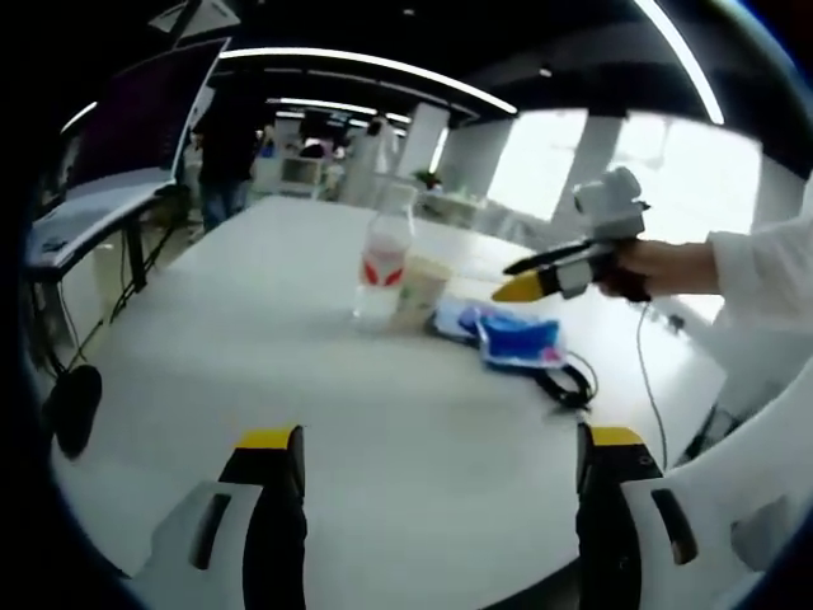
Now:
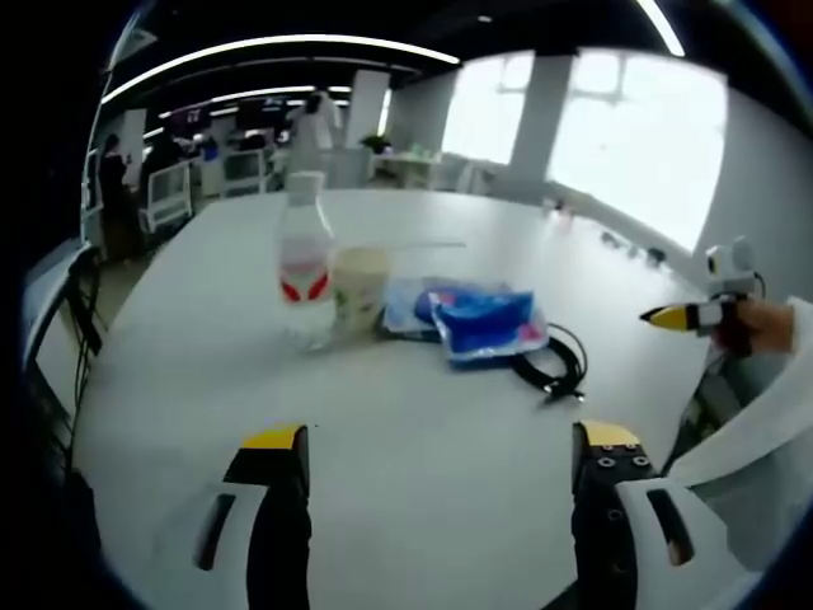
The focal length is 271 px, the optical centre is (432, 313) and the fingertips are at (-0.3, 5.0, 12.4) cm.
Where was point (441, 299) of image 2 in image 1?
[484, 313]
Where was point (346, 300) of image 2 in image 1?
[408, 296]
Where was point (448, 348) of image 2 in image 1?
[486, 351]
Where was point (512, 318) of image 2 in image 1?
[540, 340]
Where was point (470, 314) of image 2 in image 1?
[509, 328]
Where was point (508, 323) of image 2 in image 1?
[535, 344]
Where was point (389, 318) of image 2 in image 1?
[439, 319]
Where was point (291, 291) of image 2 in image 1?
[371, 274]
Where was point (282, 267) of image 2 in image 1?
[369, 251]
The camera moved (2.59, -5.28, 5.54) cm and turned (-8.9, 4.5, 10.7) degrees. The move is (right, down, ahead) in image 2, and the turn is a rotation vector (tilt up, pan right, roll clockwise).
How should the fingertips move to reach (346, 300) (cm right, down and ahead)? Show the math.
Same point in image 1: (408, 296)
Lens distortion: small
Corrected for the turn = (408, 296) rotated by (8.9, -4.5, -10.7) degrees = (379, 260)
Shift in y = 260 − 300 = -40 px
Pixels from centre = 260 − 313 = -53 px
Depth = (focal length × move down − pixels from centre × move ahead) / shift = (271 × (-5.28) − (-53) × 5.54) / (-40) = (-1430.88 − (-293.62)) / (-40) = -1137.26 / (-40) = 28.4 cm
Right of the camera ≈ -9.5 cm
Down from the camera ≈ -1.4 cm
From the fingertips = (right, down, depth) − fingertips = (-9.5, -1.4, 28.4) − (-0.3, 5.0, 12.4) = (-9.2, -6.4, 16.0) cm
Is that point where the fingertips would close? no
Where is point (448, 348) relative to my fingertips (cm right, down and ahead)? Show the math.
Same point in image 1: (486, 351)
Lens distortion: small
Corrected for the turn = (486, 351) rotated by (8.9, -4.5, -10.7) degrees = (466, 300)
Shift in y = 300 − 348 = -48 px
Pixels from centre = 300 − 313 = -13 px
Depth = (focal length × move down − pixels from centre × move ahead) / shift = (271 × (-5.28) − (-13) × 5.54) / (-48) = (-1430.88 − (-72.02)) / (-48) = -1358.86 / (-48) = 28.3 cm
Right of the camera = (x − centre x) × depth / focal length = (448 − 432) × 28.3 / 271 = 1.7 cm
Down from the camera = (y − centre y) × depth / focal length = (348 − 313) × 28.3 / 271 = 3.7 cm
From the fingertips = (right, down, depth) − fingertips = (1.7, 3.7, 28.3) − (-0.3, 5.0, 12.4) = (2.0, -1.3, 15.9) cm
Is that point where the fingertips would close? no
